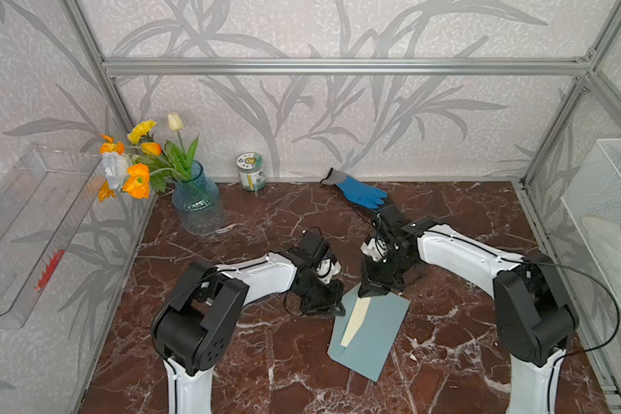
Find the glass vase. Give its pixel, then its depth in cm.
(197, 200), 101.5 cm
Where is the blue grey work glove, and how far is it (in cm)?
(355, 191), 117.6 cm
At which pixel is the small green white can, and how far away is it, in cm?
(251, 173), 115.8 cm
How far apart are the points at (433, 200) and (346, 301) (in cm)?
44.3
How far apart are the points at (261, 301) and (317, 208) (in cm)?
33.3
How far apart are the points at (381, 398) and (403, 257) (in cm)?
32.2
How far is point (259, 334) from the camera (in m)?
0.92
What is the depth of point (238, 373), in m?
0.86
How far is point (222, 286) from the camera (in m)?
0.56
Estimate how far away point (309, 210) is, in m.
1.17
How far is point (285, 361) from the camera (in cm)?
87.6
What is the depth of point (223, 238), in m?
1.09
